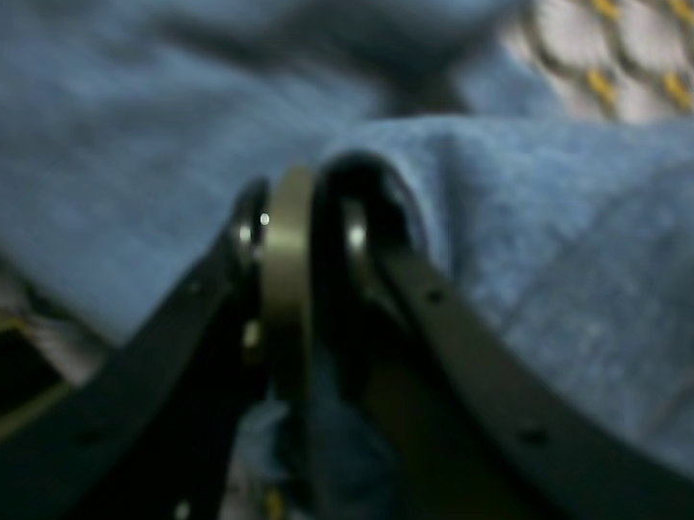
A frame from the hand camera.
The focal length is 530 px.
I'd like the distance from the camera to the surface at (275, 72). In centimetres, please. Answer in JSON.

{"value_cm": 14.6}

Find the distance between the surface at (588, 335) and the camera. In centimetres, please. Answer in JSON.

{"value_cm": 12.0}

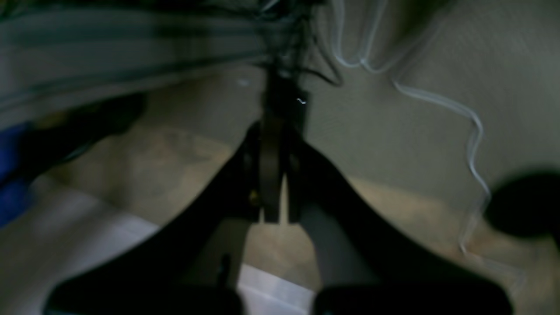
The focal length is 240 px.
I'd like the distance from the camera to the surface at (443, 103). In centimetres, please. Answer in JSON.

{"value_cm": 25.6}

Find the distance between the surface at (456, 161) and the camera. In centimetres, please. Answer in JSON.

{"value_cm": 27.7}

